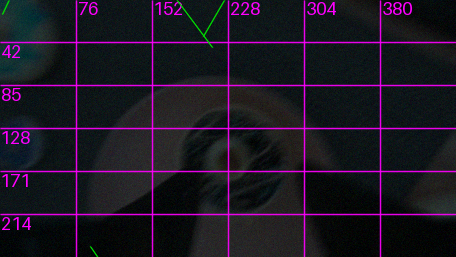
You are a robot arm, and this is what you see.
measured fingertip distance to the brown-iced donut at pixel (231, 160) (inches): 2.2
